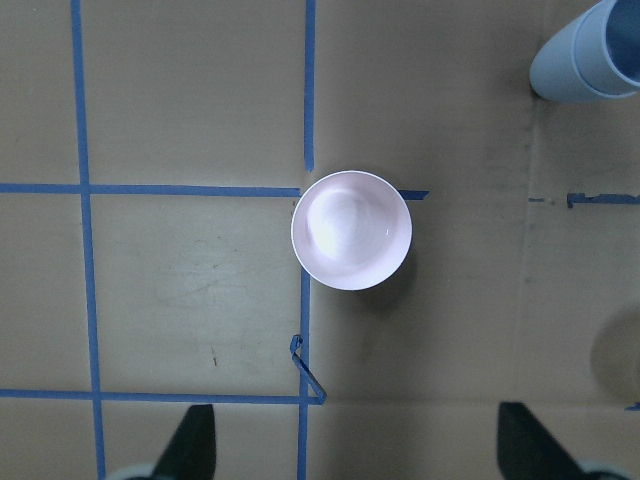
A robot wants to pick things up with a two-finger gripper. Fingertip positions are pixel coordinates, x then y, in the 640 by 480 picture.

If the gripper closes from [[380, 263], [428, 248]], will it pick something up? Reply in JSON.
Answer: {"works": false, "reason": "finger_hits_object"}

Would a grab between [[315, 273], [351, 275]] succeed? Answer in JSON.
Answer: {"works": false, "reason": "too_narrow"}

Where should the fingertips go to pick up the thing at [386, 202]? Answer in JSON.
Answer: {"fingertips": [[365, 221], [413, 204]]}

